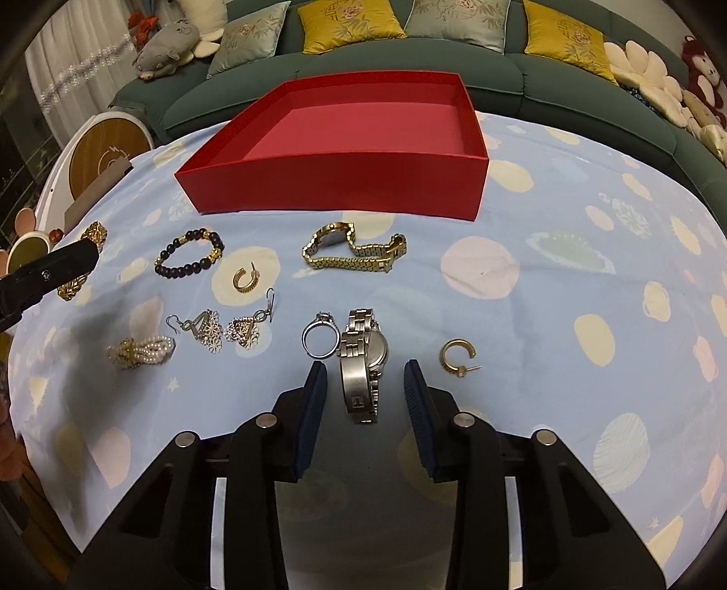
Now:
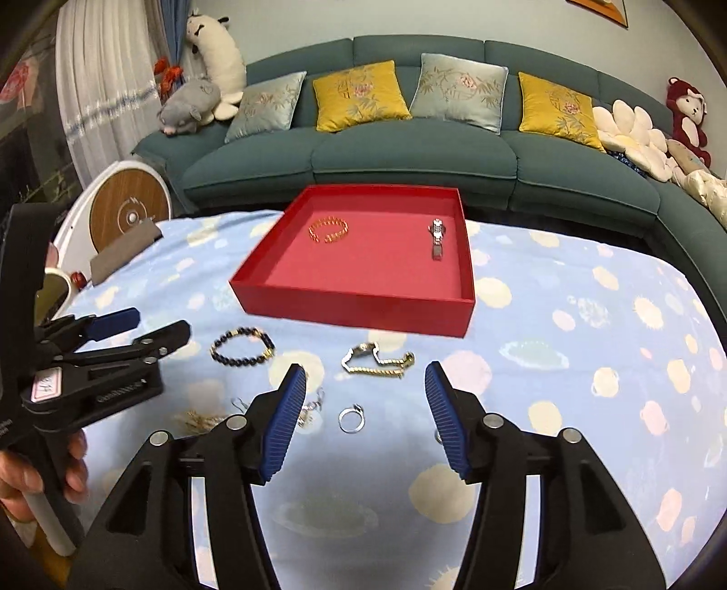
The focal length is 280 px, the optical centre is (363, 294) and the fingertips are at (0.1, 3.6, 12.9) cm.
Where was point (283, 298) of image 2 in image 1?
[237, 179]
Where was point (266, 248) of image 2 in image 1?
[226, 139]
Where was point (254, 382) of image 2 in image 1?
[196, 293]
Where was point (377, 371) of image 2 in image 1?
[353, 262]
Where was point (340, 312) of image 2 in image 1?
[308, 191]
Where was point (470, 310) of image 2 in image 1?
[481, 178]
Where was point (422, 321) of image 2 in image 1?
[417, 196]
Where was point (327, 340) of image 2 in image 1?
[287, 228]
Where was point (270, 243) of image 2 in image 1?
[232, 134]
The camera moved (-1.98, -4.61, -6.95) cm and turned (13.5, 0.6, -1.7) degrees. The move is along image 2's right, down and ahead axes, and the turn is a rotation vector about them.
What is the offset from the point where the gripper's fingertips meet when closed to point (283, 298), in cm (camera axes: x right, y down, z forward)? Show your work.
In image 1: (237, 179)
Lens distortion: too large to triangulate
Estimated depth ≈ 26.3 cm
Right of the camera ≈ -7.8 cm
Down from the camera ≈ 0.4 cm
From the fingertips = (right, down, depth) − fingertips = (-7.8, 0.4, 26.3) − (0.1, 3.6, 12.9) = (-7.9, -3.2, 13.4) cm
Between the fingers? no
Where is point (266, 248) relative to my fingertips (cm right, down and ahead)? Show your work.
In image 1: (226, 139)
Lens distortion: too large to triangulate
Estimated depth ≈ 32.9 cm
Right of the camera ≈ -12.1 cm
Down from the camera ≈ -5.8 cm
From the fingertips = (right, down, depth) − fingertips = (-12.1, -5.8, 32.9) − (0.1, 3.6, 12.9) = (-12.2, -9.4, 20.0) cm
Between the fingers? no
